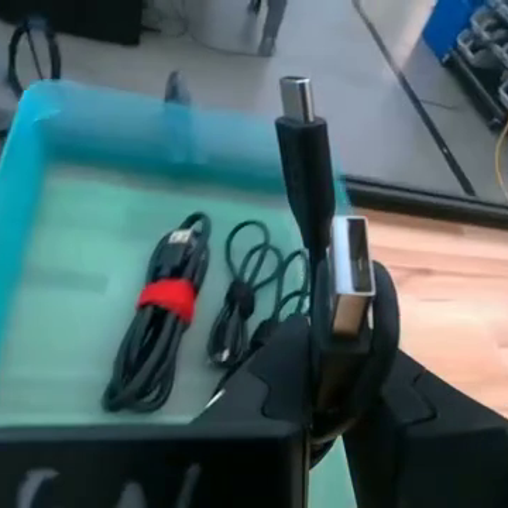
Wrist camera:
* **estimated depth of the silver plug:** 68 mm
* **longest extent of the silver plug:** 18 mm
